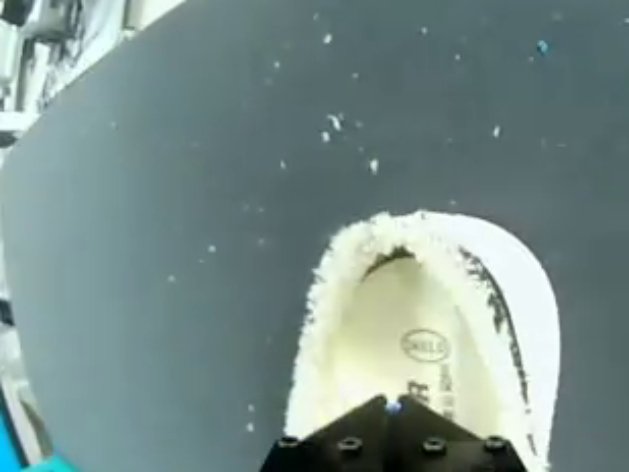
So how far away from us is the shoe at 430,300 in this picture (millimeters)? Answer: 122 mm, roughly.
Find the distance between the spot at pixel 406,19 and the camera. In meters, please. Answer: 0.150 m, roughly.
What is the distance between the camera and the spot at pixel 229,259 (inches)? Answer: Roughly 8.4 in.
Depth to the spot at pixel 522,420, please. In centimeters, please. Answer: The camera is 8.7 cm from the spot at pixel 522,420.
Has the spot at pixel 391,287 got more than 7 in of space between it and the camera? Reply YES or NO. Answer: NO
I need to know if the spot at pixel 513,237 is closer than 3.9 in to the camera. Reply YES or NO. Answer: NO
